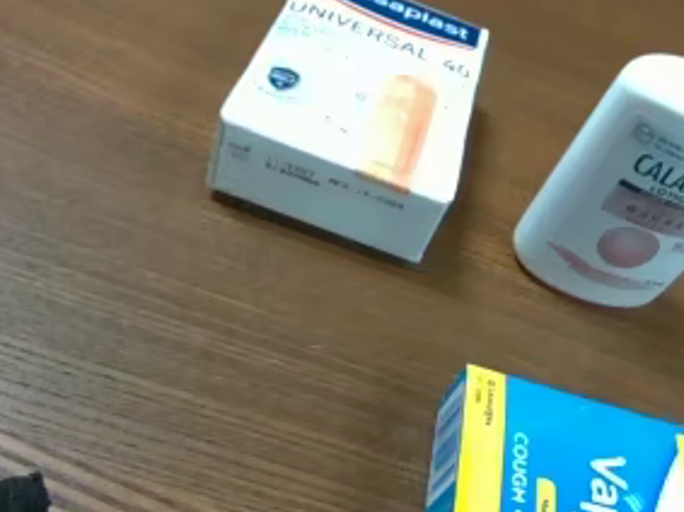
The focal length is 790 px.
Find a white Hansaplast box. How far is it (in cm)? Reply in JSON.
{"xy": [344, 121], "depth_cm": 26.3}
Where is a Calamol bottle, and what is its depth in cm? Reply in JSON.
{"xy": [682, 150], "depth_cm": 23.9}
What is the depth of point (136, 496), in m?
0.206
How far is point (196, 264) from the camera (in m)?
0.256
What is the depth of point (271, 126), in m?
0.251
